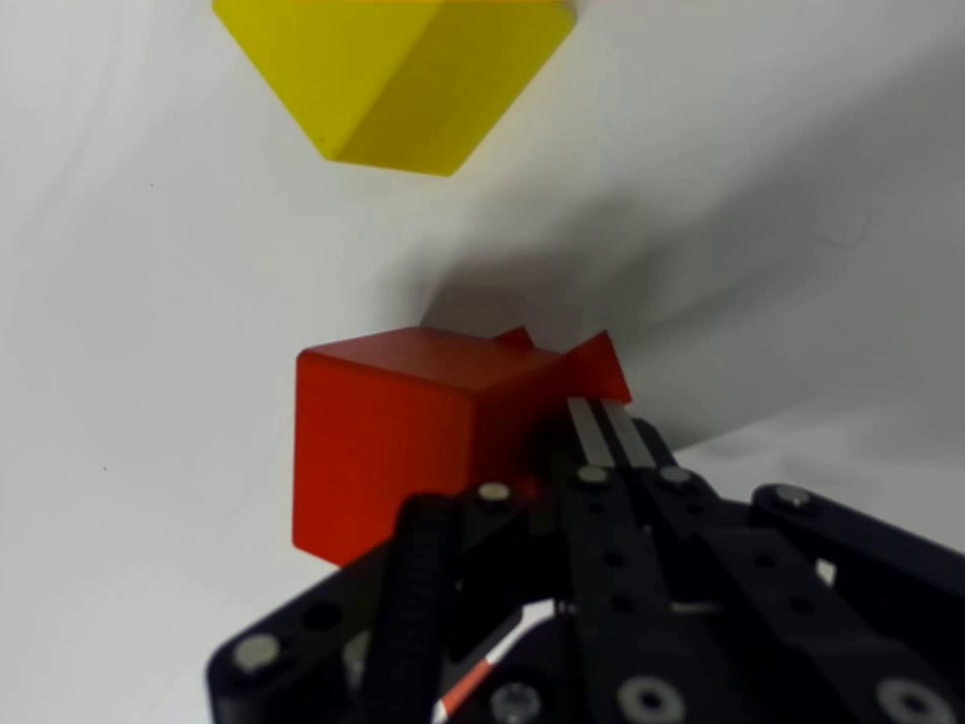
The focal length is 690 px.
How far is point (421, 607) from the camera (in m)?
0.091
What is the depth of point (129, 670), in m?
0.313
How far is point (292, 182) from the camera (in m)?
0.216
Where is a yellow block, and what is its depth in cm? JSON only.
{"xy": [395, 73], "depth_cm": 13.3}
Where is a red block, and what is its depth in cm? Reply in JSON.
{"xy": [422, 400], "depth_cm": 13.8}
